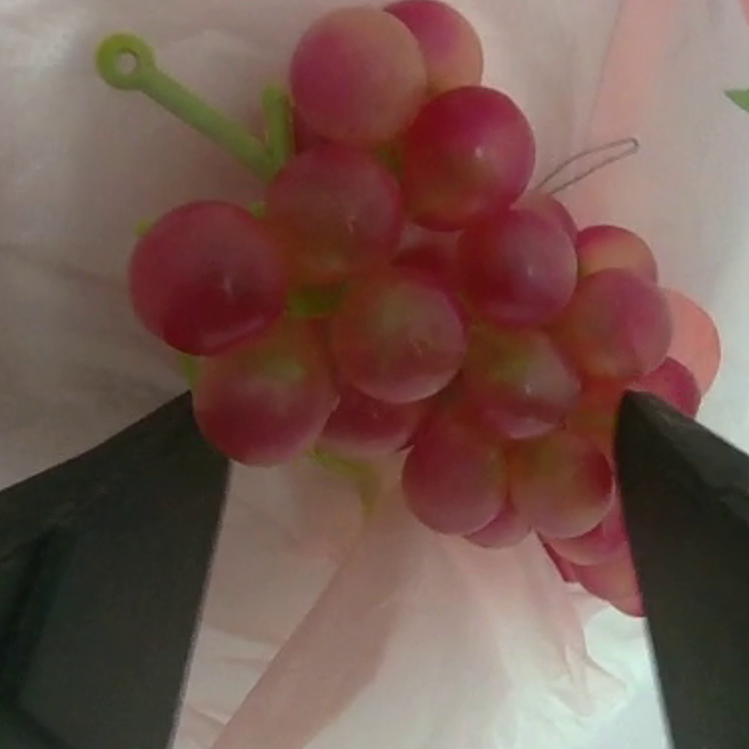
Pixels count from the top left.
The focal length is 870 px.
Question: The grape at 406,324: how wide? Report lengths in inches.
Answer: 0.7 in

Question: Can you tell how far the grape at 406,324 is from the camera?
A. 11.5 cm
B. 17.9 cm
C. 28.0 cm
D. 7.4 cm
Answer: A

